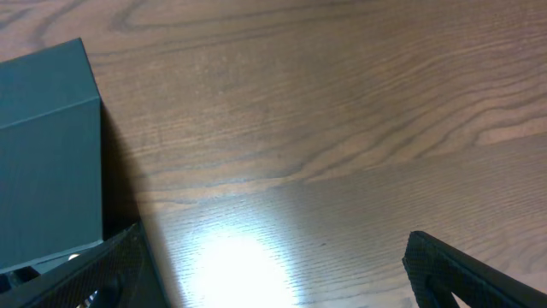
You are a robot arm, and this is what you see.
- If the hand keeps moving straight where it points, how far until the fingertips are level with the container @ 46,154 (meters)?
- Approx. 0.226 m.
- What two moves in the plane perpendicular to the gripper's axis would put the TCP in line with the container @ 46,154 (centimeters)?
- Left: 27.2 cm, down: 6.8 cm.
